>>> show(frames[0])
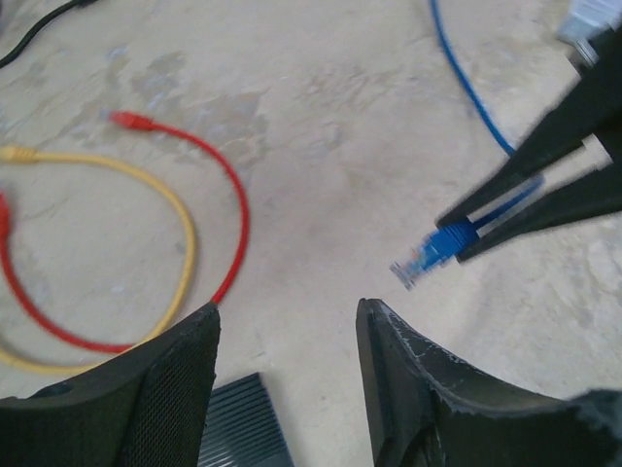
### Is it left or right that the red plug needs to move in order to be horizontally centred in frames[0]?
Right.

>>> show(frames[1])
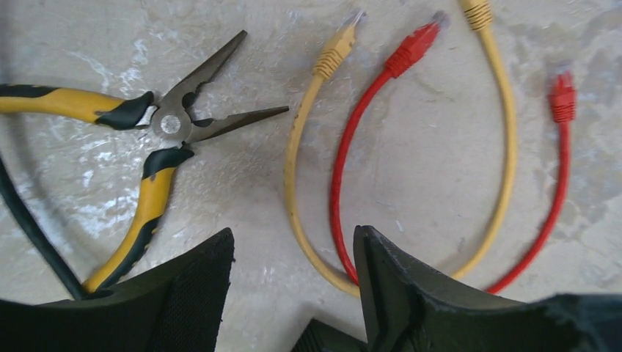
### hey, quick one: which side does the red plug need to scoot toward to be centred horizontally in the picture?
Left.

